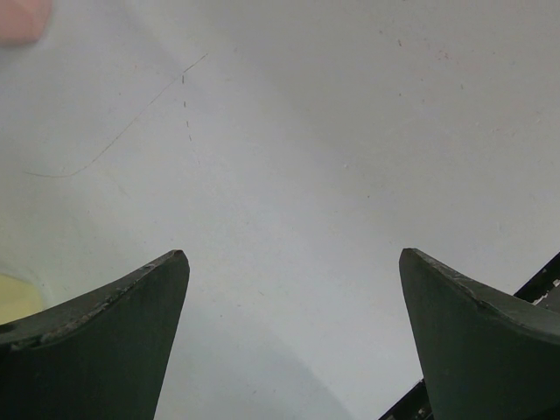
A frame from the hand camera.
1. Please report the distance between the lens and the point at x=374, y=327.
~298 millimetres
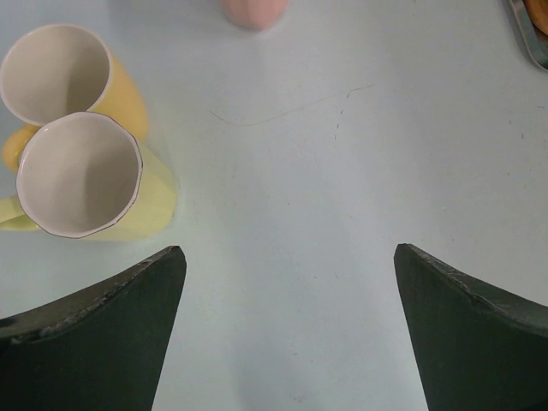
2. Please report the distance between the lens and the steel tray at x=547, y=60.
~352 millimetres
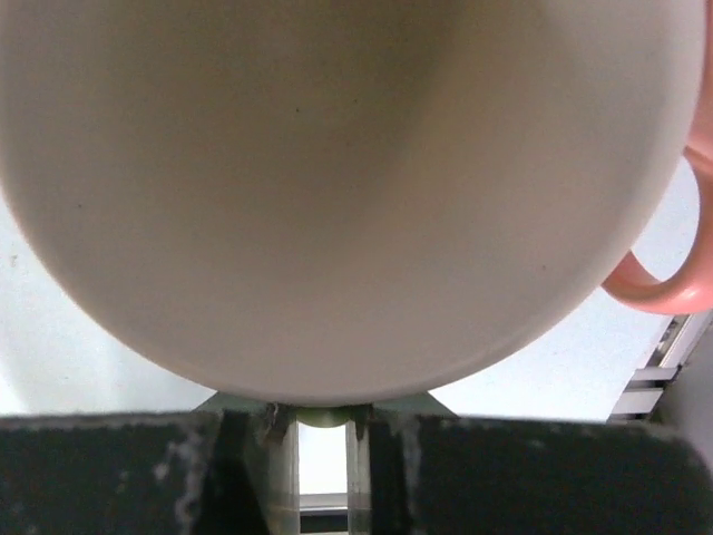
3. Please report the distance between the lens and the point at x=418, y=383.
~85 millimetres
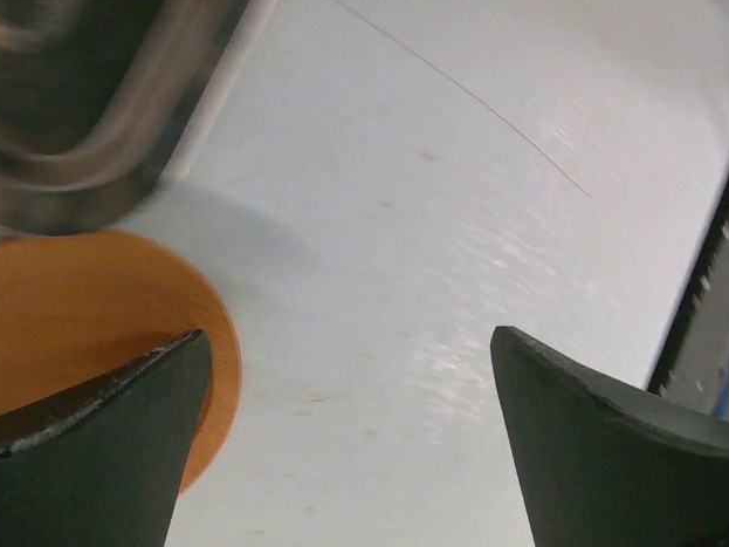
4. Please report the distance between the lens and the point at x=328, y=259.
~176 millimetres
